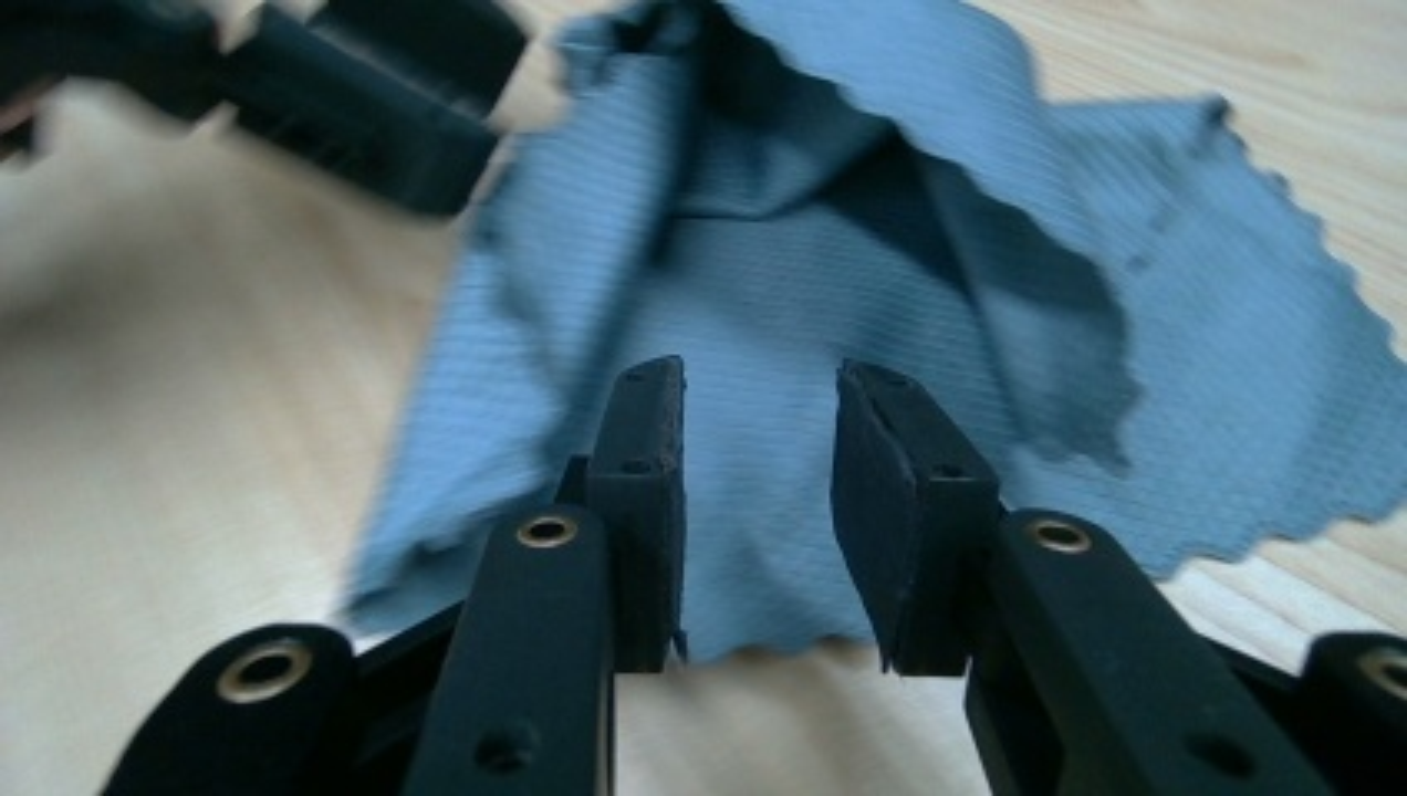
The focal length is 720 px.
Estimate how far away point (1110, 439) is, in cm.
13.9
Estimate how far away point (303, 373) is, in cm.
17.4
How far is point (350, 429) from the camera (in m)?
0.163
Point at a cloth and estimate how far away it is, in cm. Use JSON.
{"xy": [814, 194], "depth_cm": 18.0}
